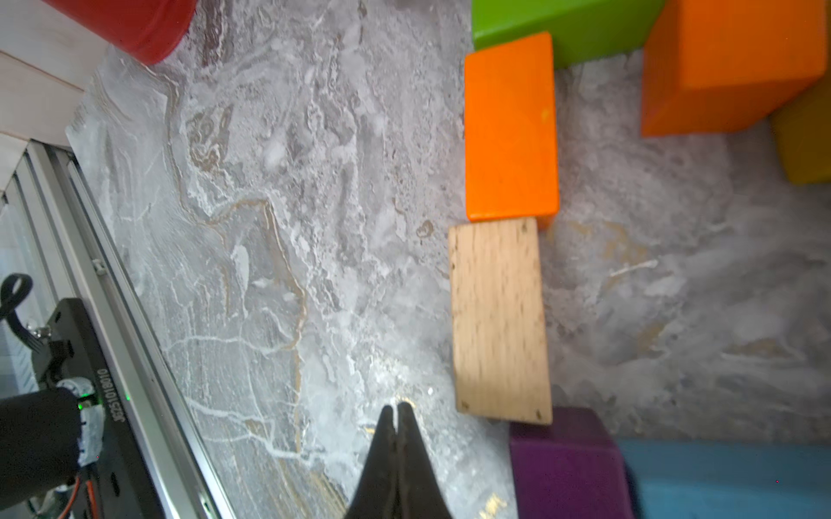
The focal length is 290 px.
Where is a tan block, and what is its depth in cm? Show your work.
Position in the image: (500, 344)
Edges: (452, 326), (544, 320)
Apparent size = √((544 − 452)² + (326 − 320)²) = 92 px
Real size ≈ 2.8 cm
Distance from the camera = focal length × real size ÷ apparent size = 290 × 2.8 ÷ 92 = 8.8 cm
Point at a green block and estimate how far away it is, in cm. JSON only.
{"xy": [595, 29], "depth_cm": 10.0}
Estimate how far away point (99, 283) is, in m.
0.253
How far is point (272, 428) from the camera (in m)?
0.157
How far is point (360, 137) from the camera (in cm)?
15.4
